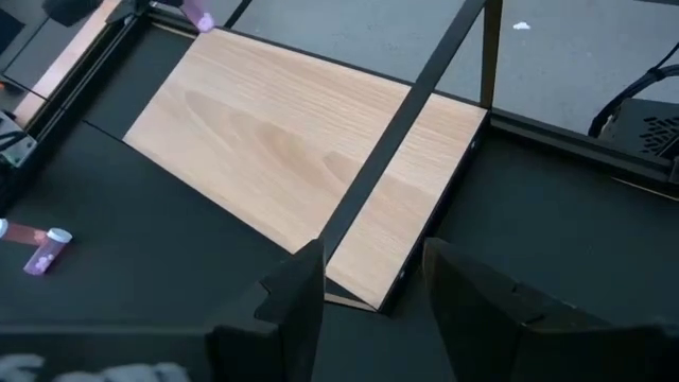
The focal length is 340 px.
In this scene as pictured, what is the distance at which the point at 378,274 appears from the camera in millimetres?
292

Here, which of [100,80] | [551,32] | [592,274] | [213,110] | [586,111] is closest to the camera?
[592,274]

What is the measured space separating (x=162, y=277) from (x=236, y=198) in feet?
0.482

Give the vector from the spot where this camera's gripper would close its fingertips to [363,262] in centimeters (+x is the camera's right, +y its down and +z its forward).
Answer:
(0.9, 4.2, 19.0)

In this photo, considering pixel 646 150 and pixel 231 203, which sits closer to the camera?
pixel 231 203

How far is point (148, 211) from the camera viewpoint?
17.88 inches

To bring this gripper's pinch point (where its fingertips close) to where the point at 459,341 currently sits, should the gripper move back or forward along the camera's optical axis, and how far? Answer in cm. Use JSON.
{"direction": "back", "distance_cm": 2.9}

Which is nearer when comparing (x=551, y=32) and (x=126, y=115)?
(x=126, y=115)

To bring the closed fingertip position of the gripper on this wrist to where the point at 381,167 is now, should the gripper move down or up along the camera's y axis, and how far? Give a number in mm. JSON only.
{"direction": "up", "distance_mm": 32}

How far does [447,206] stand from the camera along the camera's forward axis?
32.3cm

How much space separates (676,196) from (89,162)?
0.709 metres

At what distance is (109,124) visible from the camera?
544mm

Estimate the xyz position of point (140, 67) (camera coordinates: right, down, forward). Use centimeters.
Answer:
(-33.7, -21.1, 57.1)

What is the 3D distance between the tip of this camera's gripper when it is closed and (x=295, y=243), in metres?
0.226

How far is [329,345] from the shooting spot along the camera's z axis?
0.325 m

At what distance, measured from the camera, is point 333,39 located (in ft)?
5.396

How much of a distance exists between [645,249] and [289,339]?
32.8 cm

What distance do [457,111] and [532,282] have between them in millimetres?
164

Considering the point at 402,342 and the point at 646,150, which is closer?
the point at 402,342

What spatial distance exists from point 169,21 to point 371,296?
22.18 inches

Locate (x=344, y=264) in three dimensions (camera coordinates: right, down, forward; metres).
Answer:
(0.003, 0.064, 0.304)

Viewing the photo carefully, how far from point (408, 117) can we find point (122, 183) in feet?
1.532

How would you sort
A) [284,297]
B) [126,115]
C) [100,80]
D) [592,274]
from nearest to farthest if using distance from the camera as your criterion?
[284,297], [592,274], [126,115], [100,80]

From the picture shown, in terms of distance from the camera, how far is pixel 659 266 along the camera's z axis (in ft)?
0.866

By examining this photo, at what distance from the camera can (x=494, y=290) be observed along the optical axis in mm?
69

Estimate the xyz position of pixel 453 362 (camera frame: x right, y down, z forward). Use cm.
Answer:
(2.8, 4.2, 8.5)

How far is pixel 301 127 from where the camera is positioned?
371mm
